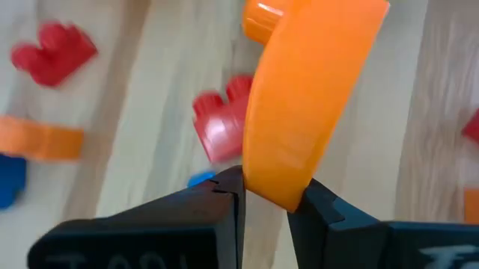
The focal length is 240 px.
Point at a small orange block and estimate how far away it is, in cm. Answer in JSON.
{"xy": [32, 140], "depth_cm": 20.2}
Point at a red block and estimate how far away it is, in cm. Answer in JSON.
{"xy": [52, 60], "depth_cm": 23.4}
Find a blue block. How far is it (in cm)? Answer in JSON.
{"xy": [12, 164], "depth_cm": 23.3}
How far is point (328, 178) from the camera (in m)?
0.219
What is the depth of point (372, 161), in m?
0.217
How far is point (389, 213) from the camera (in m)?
0.210
